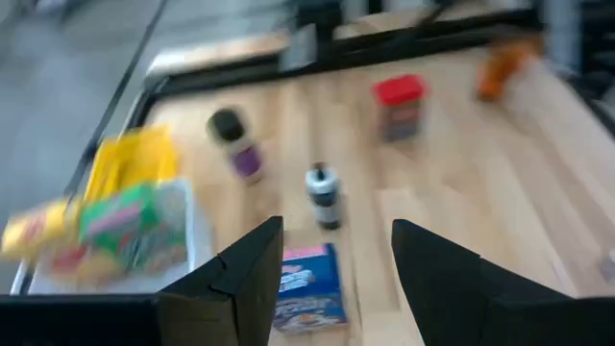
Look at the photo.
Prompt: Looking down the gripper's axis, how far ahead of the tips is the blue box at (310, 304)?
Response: Along the gripper's pointing direction, the blue box lies ahead of the fingertips by 103 mm.

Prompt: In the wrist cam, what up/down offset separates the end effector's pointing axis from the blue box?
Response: Relative to where the jaws point in the wrist view, the blue box is 127 mm down.

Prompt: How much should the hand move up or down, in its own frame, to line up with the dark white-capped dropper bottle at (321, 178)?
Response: For the arm to point straight at the dark white-capped dropper bottle at (321, 178), its up/down shift in the gripper's frame is 59 mm down.

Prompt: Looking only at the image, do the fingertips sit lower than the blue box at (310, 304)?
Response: No.

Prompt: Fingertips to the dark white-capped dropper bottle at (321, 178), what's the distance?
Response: The distance separating the dark white-capped dropper bottle at (321, 178) from the fingertips is 221 mm.

